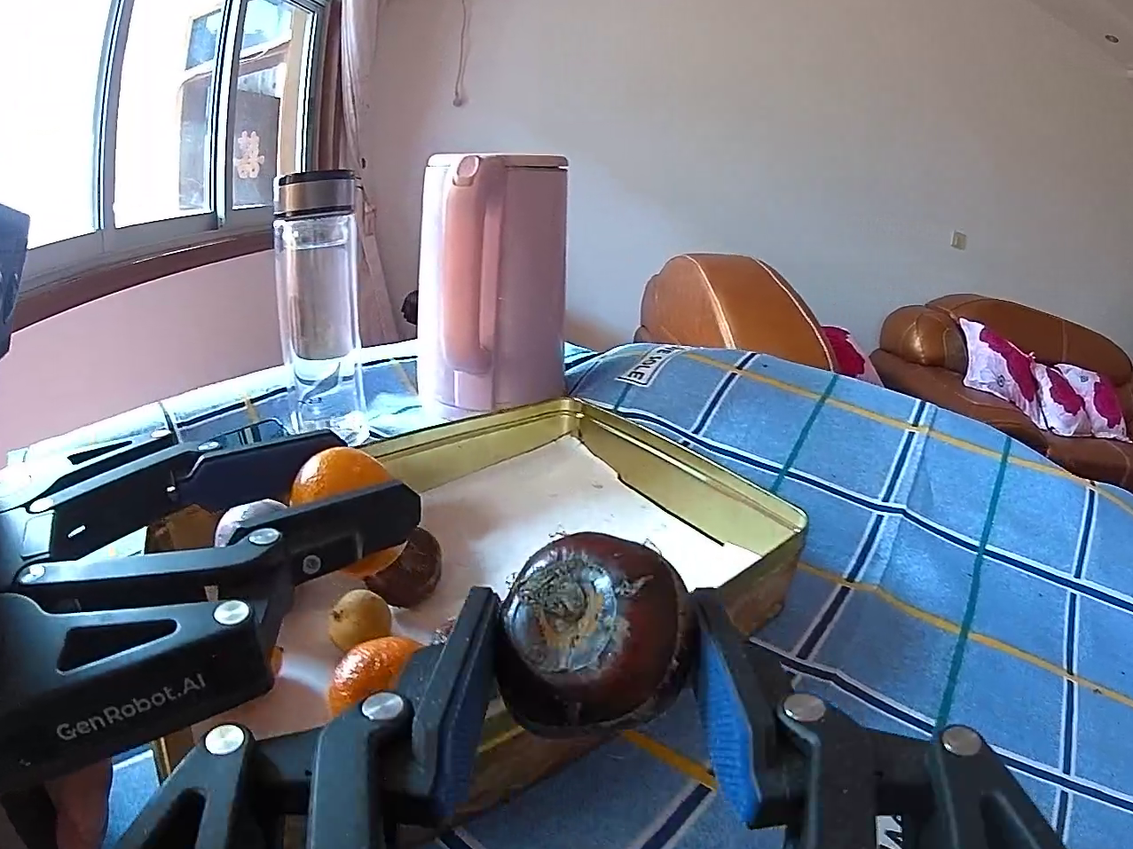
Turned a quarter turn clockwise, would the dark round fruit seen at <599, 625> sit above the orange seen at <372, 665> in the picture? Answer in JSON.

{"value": "no"}

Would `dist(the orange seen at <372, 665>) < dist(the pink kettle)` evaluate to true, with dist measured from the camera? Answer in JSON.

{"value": "yes"}

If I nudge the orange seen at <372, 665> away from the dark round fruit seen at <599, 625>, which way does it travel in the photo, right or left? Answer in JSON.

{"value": "left"}

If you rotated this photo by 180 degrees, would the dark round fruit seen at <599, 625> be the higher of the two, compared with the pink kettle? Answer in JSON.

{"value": "yes"}

